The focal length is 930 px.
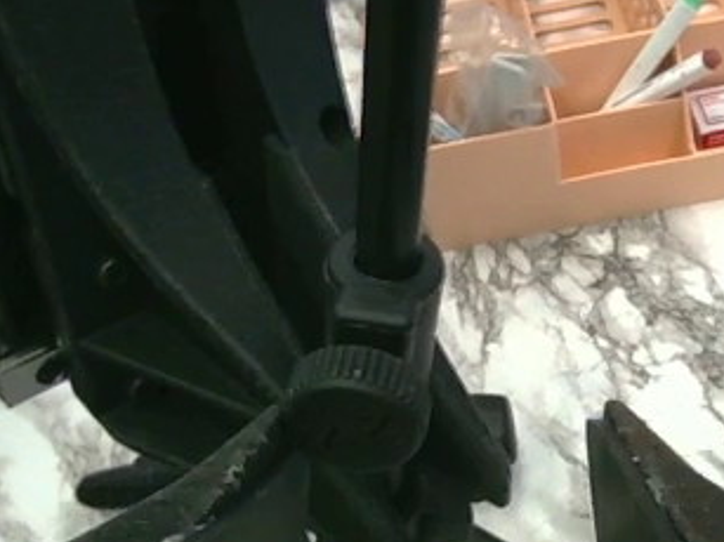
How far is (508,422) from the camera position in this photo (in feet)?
1.496

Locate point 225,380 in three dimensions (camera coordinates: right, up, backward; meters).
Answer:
(-0.025, -0.021, -0.179)

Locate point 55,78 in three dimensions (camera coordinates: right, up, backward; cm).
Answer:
(-4.7, 3.0, -15.2)

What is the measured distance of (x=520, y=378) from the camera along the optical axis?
0.512 m

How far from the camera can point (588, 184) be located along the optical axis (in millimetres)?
538

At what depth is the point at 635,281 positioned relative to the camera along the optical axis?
533mm

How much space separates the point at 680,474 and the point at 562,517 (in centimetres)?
37.4

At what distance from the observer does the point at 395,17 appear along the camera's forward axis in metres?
0.116

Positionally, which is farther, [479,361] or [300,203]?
[479,361]

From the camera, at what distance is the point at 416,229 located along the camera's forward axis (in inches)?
5.52

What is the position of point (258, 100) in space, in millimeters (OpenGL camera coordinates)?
(-18, 31, -174)

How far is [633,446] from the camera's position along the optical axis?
0.113 meters

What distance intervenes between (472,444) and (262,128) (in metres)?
0.071

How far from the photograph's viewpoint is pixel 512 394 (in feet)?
1.663

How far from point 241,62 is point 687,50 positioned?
0.432 m

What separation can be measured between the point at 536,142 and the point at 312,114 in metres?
0.353

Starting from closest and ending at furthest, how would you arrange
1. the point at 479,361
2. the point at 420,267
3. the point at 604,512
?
the point at 604,512 → the point at 420,267 → the point at 479,361

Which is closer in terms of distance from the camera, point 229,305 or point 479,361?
point 229,305

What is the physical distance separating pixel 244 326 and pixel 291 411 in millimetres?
31

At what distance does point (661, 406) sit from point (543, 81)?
0.602 feet

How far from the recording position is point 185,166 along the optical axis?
6.51 inches

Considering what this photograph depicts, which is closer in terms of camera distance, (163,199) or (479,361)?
(163,199)

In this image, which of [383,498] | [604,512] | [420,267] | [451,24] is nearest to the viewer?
[604,512]
